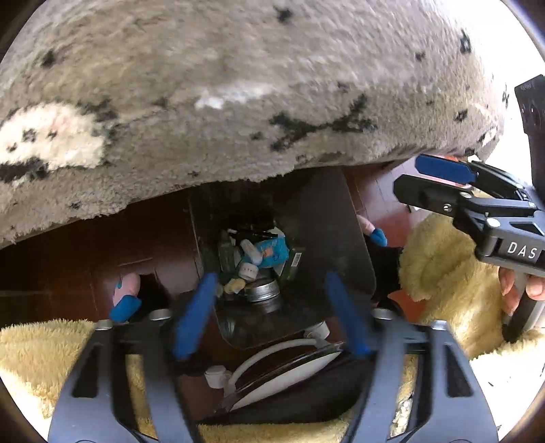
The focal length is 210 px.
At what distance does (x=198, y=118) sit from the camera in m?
0.097

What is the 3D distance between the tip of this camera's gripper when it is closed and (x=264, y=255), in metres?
0.252

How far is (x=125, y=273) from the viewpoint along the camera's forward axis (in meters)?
0.351

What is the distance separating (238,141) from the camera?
13.3cm

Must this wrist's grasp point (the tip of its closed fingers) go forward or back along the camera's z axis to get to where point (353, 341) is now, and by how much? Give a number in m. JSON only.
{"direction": "back", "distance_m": 0.061}

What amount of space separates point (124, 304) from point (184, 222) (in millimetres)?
211

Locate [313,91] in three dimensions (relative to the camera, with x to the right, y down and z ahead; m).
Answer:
(0.024, -0.075, 0.105)

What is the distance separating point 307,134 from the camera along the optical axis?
152 mm

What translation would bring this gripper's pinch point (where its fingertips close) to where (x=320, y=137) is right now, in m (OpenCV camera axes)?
(0.039, -0.102, 0.029)

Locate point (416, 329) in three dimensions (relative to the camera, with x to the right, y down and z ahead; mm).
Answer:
(60, 46, 63)

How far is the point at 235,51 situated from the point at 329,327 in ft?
1.673

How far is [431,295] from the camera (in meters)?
0.241

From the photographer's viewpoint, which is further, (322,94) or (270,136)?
(270,136)

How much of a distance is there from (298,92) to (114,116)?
9.9cm

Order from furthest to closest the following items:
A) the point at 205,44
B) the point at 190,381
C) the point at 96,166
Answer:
the point at 190,381, the point at 96,166, the point at 205,44

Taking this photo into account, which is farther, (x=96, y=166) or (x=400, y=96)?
(x=400, y=96)

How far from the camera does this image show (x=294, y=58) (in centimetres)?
7.9

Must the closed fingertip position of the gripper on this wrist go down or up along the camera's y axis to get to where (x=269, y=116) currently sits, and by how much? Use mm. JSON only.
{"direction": "up", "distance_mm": 97}

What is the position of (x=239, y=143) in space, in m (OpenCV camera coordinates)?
(-0.023, -0.051, 0.135)

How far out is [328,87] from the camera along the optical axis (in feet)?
0.339

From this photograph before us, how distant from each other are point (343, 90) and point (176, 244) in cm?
40.0

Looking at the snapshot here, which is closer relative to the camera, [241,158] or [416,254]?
[241,158]

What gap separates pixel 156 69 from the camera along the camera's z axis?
0.199 ft

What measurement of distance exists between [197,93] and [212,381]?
1.516ft

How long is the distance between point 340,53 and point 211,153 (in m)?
0.103

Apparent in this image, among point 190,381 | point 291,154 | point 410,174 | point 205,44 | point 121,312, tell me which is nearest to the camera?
point 205,44

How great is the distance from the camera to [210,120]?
4.01 inches
